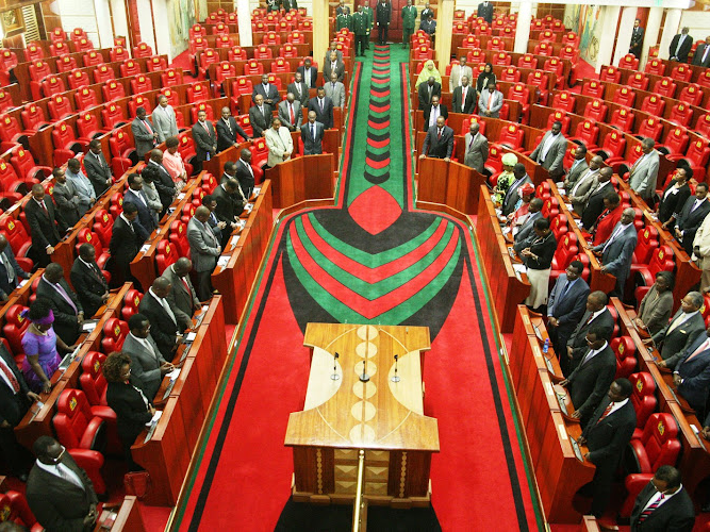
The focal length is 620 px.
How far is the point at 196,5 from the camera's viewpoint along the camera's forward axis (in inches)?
719

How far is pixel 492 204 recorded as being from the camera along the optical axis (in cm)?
712

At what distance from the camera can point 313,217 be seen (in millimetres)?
8436

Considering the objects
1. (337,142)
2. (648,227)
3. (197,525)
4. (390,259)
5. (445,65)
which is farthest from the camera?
(445,65)

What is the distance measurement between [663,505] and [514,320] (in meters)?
2.70

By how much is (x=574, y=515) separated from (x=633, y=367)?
1.22 m

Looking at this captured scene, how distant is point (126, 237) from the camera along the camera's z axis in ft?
19.6

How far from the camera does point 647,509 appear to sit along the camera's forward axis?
3467 millimetres

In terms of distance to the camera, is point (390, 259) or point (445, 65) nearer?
point (390, 259)

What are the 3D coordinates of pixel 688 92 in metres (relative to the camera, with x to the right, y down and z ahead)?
(5.60, -2.93, 10.41)

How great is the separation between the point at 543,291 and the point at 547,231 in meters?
0.60

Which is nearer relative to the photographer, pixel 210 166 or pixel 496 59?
pixel 210 166

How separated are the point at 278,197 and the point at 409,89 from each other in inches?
216

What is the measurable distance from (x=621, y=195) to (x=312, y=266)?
142 inches

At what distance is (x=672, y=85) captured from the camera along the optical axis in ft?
35.5

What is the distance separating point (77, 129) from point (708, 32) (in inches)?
583

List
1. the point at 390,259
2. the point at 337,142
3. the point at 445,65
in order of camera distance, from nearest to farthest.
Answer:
the point at 390,259 < the point at 337,142 < the point at 445,65

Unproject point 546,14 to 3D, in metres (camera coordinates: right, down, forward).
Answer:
(5.94, -7.80, 19.16)

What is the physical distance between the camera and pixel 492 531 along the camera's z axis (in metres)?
4.19

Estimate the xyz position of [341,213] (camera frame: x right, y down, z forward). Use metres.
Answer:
(-0.19, -0.73, 8.55)

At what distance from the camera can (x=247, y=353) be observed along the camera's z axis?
5.86m

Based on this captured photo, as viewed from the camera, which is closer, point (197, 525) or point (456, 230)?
point (197, 525)

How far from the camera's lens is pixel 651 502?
11.3 ft
